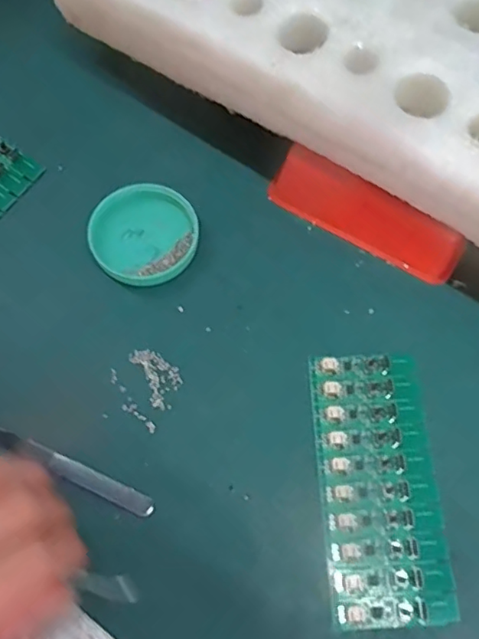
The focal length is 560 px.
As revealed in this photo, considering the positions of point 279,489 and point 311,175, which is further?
point 311,175

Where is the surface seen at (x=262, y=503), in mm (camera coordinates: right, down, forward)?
(12, 97, 299)

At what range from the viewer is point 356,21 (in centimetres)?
28.3

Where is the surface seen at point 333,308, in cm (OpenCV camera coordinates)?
(5.7, -0.7, 34.1)

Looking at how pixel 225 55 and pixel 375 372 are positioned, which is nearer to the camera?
pixel 225 55

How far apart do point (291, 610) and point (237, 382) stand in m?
0.118

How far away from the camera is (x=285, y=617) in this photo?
27.9 cm

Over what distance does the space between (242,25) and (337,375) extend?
0.196 metres

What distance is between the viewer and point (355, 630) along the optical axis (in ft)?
0.902

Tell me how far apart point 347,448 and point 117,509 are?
12.6 cm

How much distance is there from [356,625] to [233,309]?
17.8 centimetres

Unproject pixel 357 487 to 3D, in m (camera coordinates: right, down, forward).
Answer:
(0.063, 0.089, 0.300)

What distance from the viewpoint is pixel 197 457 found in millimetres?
308

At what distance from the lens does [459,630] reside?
0.271 meters

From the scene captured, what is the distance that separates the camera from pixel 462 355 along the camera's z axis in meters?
0.330

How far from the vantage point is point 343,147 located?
0.954 feet

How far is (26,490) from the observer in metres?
0.230

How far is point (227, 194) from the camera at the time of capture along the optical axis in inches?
14.48

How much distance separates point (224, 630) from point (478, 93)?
289 millimetres

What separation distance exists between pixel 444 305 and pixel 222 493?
173mm
